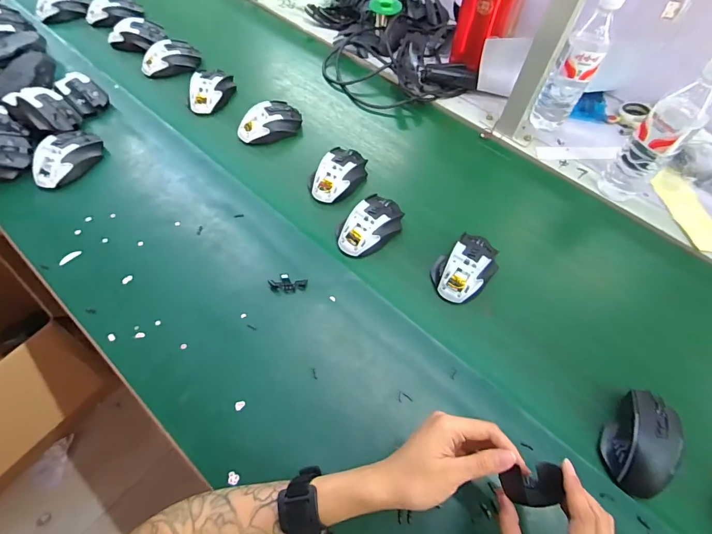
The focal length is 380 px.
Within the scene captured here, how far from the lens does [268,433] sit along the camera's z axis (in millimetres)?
437

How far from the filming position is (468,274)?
20.87 inches

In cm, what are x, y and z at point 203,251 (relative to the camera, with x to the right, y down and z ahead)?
(-22.1, -2.3, 55.6)

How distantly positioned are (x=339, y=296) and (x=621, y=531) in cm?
40.4

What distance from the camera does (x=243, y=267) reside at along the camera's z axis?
546 mm

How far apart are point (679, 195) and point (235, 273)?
2.483 feet

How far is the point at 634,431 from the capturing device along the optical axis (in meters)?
0.43

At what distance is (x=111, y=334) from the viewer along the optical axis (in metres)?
0.49

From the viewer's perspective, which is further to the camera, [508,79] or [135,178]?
[508,79]

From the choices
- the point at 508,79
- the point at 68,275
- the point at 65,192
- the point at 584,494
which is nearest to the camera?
the point at 584,494

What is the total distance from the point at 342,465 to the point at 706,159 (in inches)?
29.62

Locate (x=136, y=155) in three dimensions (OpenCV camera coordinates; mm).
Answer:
(-372, -189, 650)

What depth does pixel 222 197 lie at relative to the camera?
2.008 ft

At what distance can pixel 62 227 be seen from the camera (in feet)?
1.84

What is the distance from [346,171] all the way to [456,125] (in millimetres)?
274

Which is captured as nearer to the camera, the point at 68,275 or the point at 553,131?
the point at 68,275

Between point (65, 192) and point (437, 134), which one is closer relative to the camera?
point (65, 192)

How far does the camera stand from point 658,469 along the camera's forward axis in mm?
416

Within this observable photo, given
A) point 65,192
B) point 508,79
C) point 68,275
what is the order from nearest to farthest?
point 68,275 → point 65,192 → point 508,79

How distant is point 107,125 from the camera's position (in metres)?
0.68

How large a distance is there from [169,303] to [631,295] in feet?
2.44

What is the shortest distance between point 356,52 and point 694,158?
2.170 ft

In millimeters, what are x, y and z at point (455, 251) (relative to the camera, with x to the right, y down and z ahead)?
(141, -22, 543)
